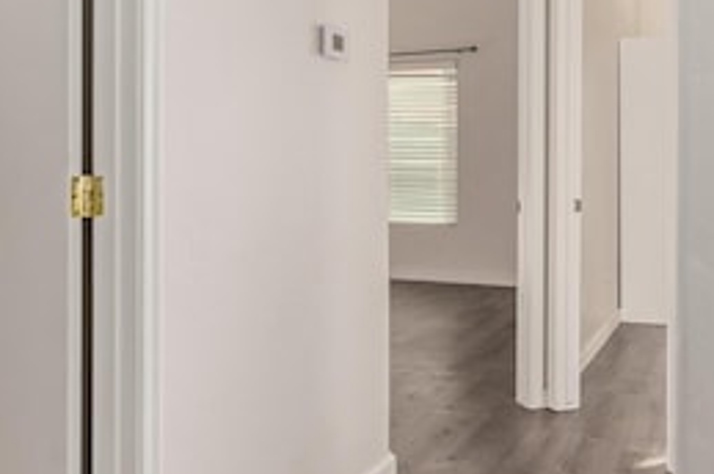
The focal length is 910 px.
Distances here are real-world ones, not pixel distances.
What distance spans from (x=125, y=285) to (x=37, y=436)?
401 millimetres

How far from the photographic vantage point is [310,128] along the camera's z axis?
9.31 ft

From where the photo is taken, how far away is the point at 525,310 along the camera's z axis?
4.42 meters

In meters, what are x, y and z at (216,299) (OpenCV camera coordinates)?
(-0.35, 0.15, 2.36)

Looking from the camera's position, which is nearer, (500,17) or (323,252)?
(323,252)

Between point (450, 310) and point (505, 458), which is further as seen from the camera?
point (450, 310)

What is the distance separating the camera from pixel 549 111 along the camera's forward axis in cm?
427

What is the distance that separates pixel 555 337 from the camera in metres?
4.38

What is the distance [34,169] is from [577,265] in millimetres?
2964

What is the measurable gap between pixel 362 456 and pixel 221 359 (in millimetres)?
1065

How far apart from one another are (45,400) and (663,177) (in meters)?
5.53

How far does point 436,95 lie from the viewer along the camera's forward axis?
865 centimetres

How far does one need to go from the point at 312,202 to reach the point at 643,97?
4.46m

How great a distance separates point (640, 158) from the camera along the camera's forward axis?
21.9 feet

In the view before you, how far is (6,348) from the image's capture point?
2176mm

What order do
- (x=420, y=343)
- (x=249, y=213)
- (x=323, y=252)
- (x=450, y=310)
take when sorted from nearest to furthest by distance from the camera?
(x=249, y=213) → (x=323, y=252) → (x=420, y=343) → (x=450, y=310)

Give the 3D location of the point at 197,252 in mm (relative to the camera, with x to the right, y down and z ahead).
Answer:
(-380, 31, 2265)

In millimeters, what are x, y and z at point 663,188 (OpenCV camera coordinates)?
(2324, -369, 6728)

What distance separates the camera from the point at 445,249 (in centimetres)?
868

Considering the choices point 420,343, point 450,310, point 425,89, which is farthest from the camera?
point 425,89

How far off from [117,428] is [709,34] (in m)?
1.55

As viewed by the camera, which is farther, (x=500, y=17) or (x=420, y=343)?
(x=500, y=17)

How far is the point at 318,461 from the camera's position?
2948 mm
